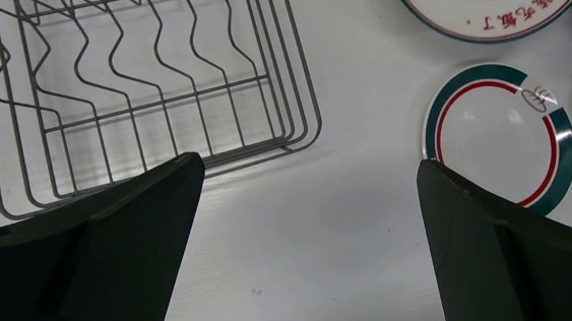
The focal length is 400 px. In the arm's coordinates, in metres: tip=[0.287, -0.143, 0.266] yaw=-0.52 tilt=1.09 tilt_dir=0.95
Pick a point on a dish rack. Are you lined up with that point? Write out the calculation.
Dish rack: pixel (151, 47)
Going straight down, the gripper lands at: (273, 185)
Error right in the image ≈ -0.124 m
Error up in the image ≈ 0.134 m
Image right, in the arm's axes = (cos(yaw), sin(yaw)) = (cos(-0.52), sin(-0.52)) = (0.868, -0.497)
Image up, in the arm's axes = (-sin(yaw), cos(yaw)) = (0.497, 0.868)
Move = error right × image right + error up × image up = -0.124 × (0.868, -0.497) + 0.134 × (0.497, 0.868) = (-0.041, 0.178) m
Target = tip + move = (0.287, -0.143) + (-0.041, 0.178) = (0.246, 0.035) m
Distance to move = √((-0.041)² + 0.178²) = 0.183 m
Lined up (within 0.02 m)? 0.183 ≥ 0.02, so no
